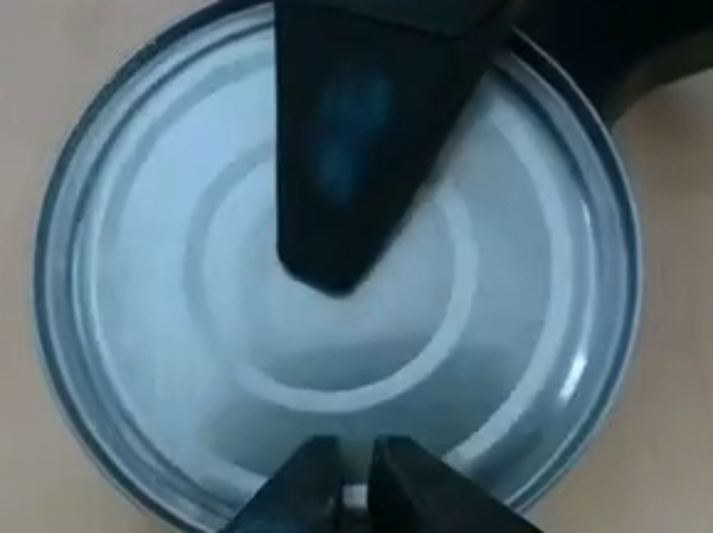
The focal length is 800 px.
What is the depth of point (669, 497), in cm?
12.4
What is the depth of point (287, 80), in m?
0.107
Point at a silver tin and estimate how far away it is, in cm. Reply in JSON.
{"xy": [215, 363], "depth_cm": 11.6}
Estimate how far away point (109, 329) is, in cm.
11.8
